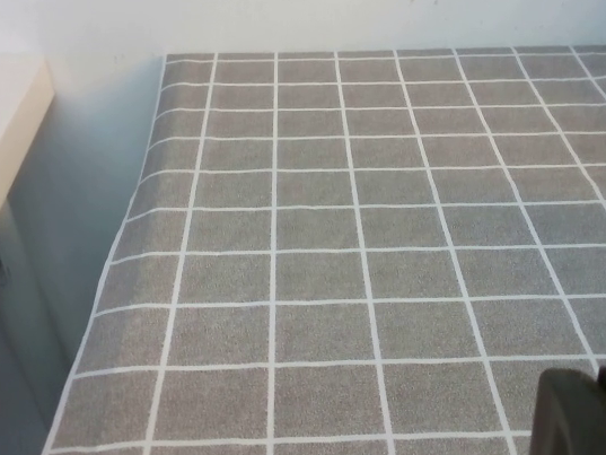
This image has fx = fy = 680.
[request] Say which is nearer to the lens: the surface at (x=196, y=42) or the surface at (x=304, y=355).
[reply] That's the surface at (x=304, y=355).
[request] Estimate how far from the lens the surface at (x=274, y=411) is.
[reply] Around 30.2 cm.
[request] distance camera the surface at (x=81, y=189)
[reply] 66.1 cm or so.
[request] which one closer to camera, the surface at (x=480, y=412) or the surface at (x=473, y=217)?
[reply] Closer: the surface at (x=480, y=412)
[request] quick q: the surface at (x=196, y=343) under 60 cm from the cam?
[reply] yes
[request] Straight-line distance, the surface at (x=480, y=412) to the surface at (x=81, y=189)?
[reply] Estimated: 47.7 cm.
